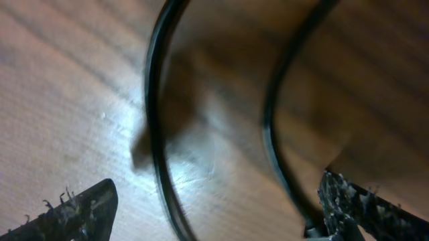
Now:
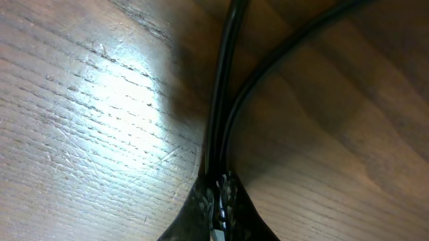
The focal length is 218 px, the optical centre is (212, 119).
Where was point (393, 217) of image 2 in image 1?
out of view
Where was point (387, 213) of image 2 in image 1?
out of view
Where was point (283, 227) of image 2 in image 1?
out of view
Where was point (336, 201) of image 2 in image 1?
out of view
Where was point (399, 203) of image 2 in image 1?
out of view
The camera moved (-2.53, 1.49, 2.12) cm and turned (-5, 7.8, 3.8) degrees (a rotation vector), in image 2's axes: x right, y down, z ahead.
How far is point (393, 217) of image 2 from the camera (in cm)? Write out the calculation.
Same point in image 1: out of view, so can't triangulate
Estimated depth ≈ 11.3 cm
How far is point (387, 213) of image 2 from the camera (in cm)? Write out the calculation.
Same point in image 1: out of view, so can't triangulate
Estimated depth ≈ 11.1 cm
